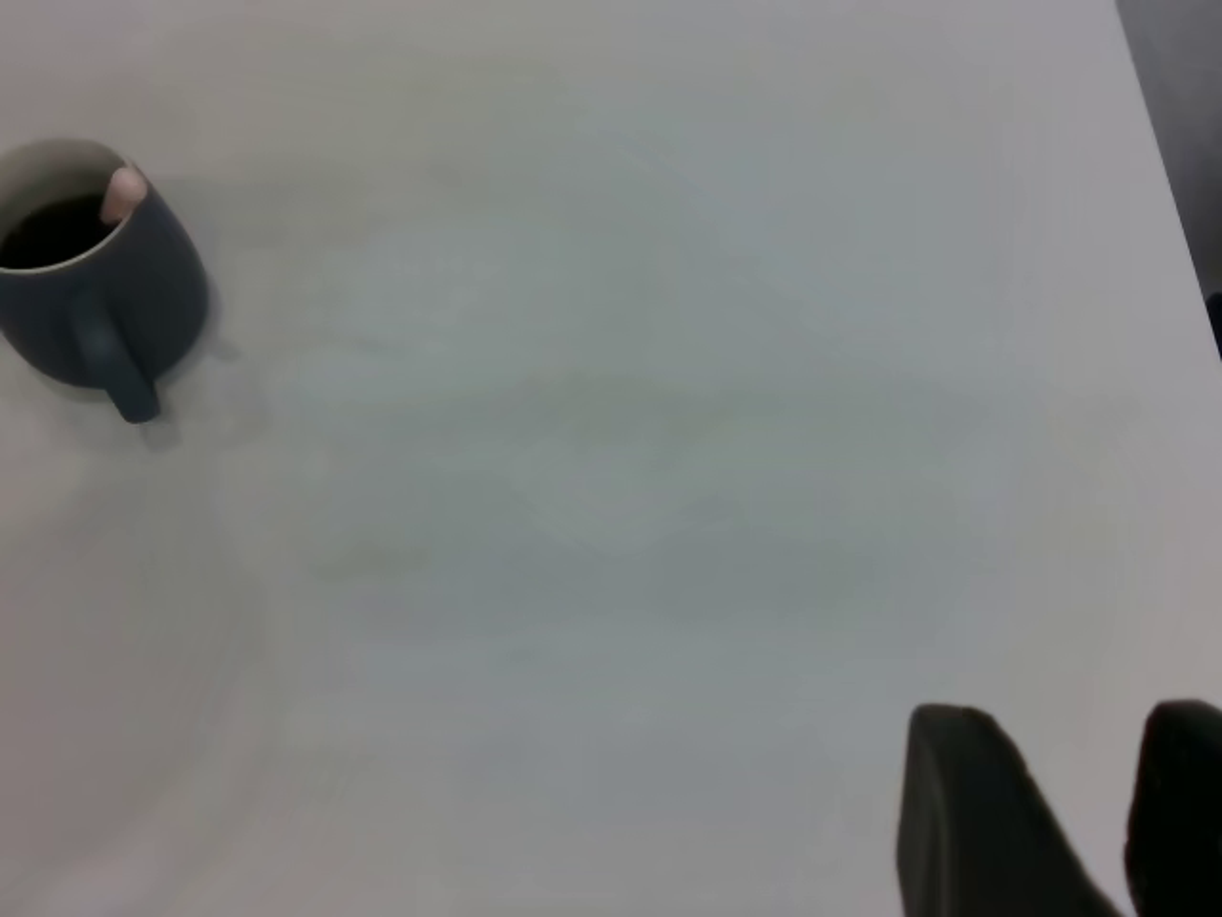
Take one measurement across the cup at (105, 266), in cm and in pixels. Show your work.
Physical span ≈ 11.0 cm
Opposite edges: (105, 146), (105, 390)
Apparent span = 390 - 146 = 244 px
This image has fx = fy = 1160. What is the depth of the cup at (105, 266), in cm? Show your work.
Distance from the camera = focal length * physical span / apparent span = 1160 * 11.0 / 244 = 52.3 cm
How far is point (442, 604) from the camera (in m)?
0.497
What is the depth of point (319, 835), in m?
0.450
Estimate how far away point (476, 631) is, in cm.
49.1
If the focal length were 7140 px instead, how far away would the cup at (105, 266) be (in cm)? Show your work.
Distance from the camera = focal length * physical span / apparent span = 7140 * 11.0 / 244 = 321.9 cm
